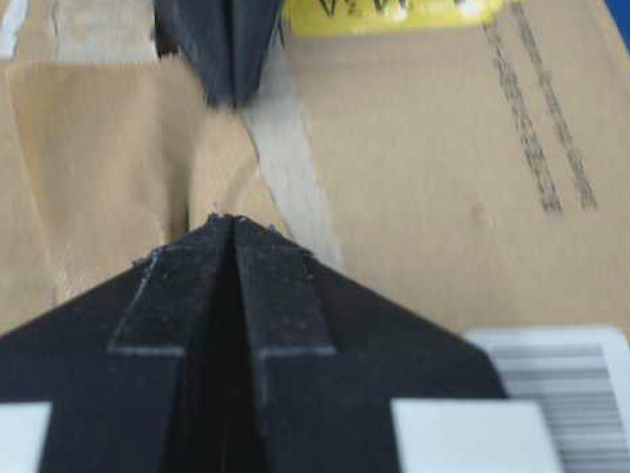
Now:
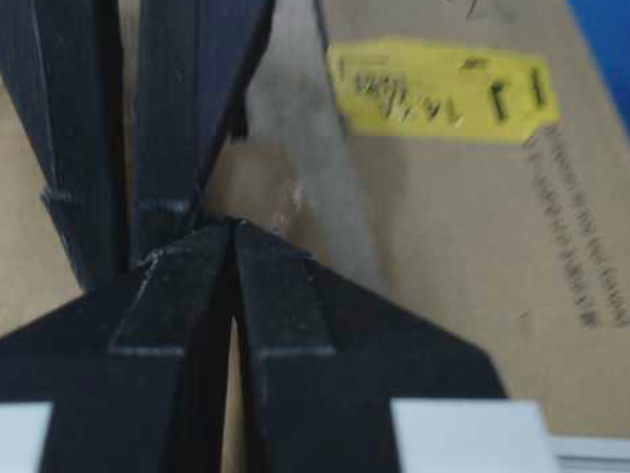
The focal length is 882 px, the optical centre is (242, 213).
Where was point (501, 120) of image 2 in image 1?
[458, 2]
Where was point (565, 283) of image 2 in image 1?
[524, 170]
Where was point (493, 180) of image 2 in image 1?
[447, 62]
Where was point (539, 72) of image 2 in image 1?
out of view
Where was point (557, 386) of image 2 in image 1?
[513, 281]
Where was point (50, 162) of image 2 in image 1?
moved
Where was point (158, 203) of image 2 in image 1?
moved
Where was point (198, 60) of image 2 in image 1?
moved
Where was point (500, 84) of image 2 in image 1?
out of view
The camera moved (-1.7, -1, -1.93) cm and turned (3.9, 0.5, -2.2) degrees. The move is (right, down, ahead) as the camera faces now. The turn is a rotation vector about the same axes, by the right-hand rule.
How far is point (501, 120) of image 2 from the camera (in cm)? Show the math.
Match in image 1: (458, 2)
Lens distortion: small
Without the rotation = (458, 2) rotated by (-3.9, -0.5, 2.2) degrees = (454, 73)
Disparity in x = 454 - 501 = -47 px
Pixels from centre = 454 - 242 = 212 px
Depth = (focal length · move right - pixels from centre · move ahead) / disparity = (882 · (-1.7) - 212 · (-1.93)) / (-47) = (-1499.4 - (-409.16)) / (-47) = -1090.24 / (-47) = 23.2 cm
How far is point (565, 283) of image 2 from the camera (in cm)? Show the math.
Match in image 1: (524, 170)
Lens distortion: small
Without the rotation = (524, 170) rotated by (-3.9, -0.5, 2.2) degrees = (516, 241)
Disparity in x = 516 - 565 = -49 px
Pixels from centre = 516 - 242 = 274 px
Depth = (focal length · move right - pixels from centre · move ahead) / disparity = (882 · (-1.7) - 274 · (-1.93)) / (-49) = (-1499.4 - (-528.82)) / (-49) = -970.58 / (-49) = 19.8 cm
